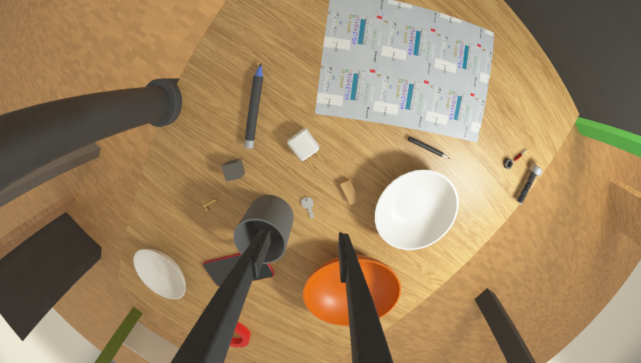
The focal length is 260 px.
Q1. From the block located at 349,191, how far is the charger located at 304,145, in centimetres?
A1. 11.2

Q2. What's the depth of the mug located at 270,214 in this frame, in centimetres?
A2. 39.3

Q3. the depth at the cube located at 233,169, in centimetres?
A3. 41.1

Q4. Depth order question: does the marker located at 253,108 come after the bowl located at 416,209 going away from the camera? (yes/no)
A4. no

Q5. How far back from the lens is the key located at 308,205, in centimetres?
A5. 45.6

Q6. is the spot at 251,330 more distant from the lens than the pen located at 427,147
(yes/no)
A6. yes

